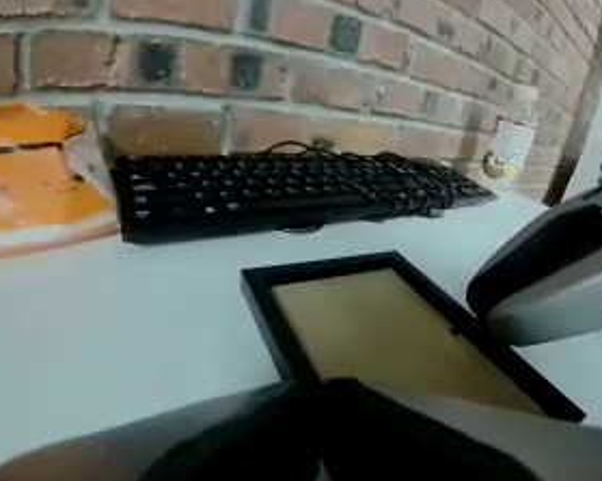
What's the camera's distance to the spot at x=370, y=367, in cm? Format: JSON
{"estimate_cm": 14.4}
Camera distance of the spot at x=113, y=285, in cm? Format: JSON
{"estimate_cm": 17.0}
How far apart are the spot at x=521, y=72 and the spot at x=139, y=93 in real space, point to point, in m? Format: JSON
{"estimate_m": 0.691}
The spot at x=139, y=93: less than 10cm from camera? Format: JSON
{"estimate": false}
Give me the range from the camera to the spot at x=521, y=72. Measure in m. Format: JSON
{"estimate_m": 0.534}
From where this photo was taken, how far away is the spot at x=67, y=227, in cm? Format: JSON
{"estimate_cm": 18.2}
